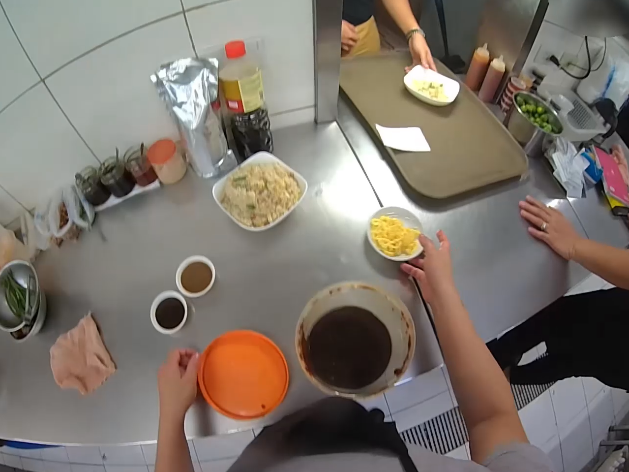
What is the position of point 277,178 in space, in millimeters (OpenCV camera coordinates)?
(-68, -105, 545)

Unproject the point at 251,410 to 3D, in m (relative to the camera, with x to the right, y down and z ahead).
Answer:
(-0.100, 0.277, 0.419)

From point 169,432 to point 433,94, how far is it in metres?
0.980

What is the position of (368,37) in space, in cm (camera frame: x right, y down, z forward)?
(19.0, -69.2, 87.8)

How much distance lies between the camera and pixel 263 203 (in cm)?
51.8

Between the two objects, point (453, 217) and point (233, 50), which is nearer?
point (233, 50)

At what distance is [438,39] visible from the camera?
161.8cm

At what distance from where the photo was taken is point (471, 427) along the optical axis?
0.300 metres

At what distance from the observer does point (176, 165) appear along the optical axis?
598 mm

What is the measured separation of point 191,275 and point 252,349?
0.169 meters

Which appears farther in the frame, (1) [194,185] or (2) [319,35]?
(1) [194,185]

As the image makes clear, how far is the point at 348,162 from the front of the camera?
0.658 metres

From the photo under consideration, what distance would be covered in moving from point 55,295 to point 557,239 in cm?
123.7

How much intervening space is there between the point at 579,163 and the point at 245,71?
918mm

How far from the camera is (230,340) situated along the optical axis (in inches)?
17.77

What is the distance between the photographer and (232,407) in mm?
421

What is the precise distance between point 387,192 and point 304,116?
0.906 ft

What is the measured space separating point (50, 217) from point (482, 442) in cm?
91.7

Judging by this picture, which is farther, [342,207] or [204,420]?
[342,207]

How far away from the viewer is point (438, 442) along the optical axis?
107.6 centimetres

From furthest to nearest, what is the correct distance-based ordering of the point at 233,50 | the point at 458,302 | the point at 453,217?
the point at 453,217
the point at 233,50
the point at 458,302

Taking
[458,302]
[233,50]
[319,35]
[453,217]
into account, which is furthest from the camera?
[453,217]

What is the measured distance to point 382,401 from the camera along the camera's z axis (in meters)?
1.259
